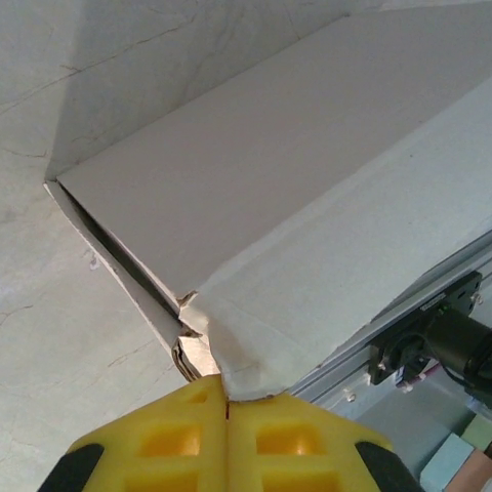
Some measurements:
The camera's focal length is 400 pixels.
In your own frame, how far and which ways do you need to move to touch the box at (264, 217), in cm? Answer in JSON. Use signs: + is right and up and forward.

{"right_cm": 1.0, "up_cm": 3.4, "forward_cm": 2.8}

